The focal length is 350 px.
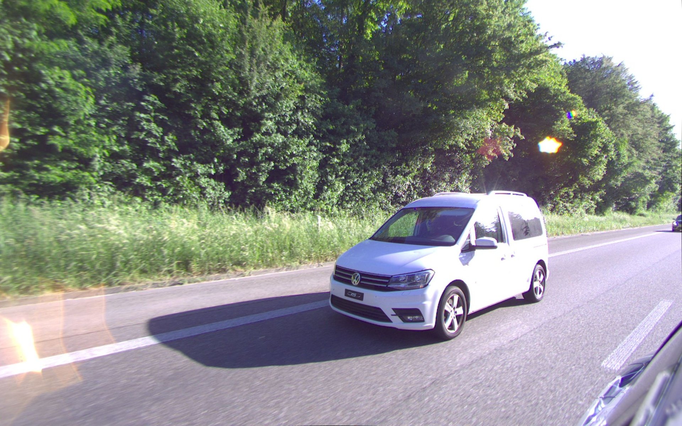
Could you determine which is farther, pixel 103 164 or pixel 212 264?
pixel 103 164

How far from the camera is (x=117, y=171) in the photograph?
32.2 feet

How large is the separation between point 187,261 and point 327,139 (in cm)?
939

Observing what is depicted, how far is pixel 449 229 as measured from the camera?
6089 millimetres

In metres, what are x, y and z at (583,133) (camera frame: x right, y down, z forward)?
(18.25, -5.37, 26.10)

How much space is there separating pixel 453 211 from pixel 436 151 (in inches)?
613

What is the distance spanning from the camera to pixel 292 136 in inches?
540

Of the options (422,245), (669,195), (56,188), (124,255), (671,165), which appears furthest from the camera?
(669,195)

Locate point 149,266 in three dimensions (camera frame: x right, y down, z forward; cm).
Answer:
(-370, 109, 696)

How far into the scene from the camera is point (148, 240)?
7.52 meters

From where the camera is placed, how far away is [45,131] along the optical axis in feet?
29.0

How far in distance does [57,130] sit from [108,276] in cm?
494

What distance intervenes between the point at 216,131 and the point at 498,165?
1957 centimetres

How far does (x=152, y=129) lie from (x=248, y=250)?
5.65 meters

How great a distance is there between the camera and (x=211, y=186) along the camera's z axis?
1179cm

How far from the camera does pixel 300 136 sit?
13812 mm

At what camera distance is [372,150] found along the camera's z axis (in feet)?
51.6

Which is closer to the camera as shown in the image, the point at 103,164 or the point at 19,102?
the point at 19,102

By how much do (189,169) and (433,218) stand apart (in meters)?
8.10

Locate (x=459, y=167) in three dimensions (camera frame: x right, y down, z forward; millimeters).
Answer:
(7569, -2493, 21776)

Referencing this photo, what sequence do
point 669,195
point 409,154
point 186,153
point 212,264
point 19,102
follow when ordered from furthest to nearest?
point 669,195 → point 409,154 → point 186,153 → point 19,102 → point 212,264

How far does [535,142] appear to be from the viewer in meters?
28.1

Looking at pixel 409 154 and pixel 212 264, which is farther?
pixel 409 154
